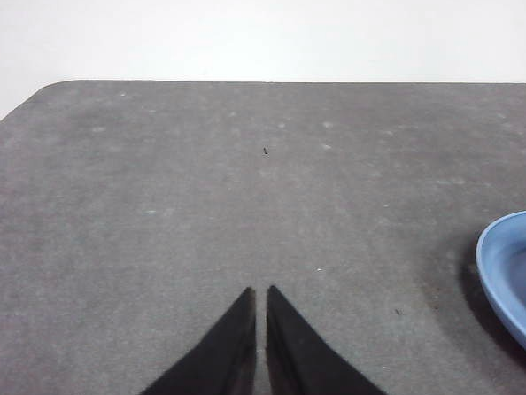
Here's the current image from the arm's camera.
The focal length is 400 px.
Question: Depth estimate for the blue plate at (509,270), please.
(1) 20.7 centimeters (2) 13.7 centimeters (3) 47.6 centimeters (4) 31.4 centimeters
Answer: 4

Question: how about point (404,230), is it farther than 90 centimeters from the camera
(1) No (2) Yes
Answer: 1

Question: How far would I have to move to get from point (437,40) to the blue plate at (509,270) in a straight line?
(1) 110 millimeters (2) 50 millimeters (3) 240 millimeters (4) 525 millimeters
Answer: 4

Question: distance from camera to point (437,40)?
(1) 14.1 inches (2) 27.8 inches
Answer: 2

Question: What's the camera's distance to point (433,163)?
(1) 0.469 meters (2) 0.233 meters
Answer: 1

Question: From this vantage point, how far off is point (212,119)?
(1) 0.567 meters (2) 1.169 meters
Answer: 1

